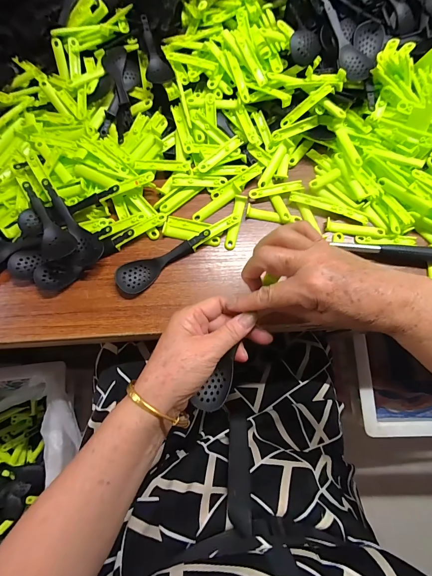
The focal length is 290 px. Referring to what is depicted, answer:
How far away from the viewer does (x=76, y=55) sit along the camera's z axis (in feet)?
1.418

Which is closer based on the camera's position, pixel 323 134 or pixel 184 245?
pixel 184 245

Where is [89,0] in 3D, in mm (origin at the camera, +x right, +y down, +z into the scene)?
(-188, -427, 432)

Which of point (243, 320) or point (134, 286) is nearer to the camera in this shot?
point (243, 320)

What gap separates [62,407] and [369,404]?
534mm

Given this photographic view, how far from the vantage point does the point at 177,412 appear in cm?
27.4

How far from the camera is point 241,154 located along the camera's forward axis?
0.407m

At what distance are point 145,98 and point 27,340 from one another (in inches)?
14.29

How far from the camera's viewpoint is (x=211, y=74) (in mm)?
403

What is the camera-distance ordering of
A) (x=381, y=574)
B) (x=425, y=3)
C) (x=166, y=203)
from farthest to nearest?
(x=425, y=3), (x=166, y=203), (x=381, y=574)

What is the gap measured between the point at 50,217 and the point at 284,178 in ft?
1.038

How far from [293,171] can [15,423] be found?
0.829 metres

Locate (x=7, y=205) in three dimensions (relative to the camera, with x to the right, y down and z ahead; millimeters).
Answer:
(-275, -108, 384)

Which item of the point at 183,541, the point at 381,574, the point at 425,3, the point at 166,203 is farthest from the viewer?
the point at 425,3

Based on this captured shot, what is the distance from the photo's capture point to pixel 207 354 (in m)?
0.263

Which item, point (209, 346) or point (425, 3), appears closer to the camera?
point (209, 346)

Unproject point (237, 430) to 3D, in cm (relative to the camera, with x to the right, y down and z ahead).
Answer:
(2.8, 18.6, 38.3)

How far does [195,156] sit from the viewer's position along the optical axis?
41.7 centimetres

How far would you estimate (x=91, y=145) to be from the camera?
0.392 m

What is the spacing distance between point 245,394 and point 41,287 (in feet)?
1.119

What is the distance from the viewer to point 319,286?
24.7 centimetres

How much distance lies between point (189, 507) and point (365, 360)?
0.393m

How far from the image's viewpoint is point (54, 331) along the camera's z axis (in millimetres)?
351
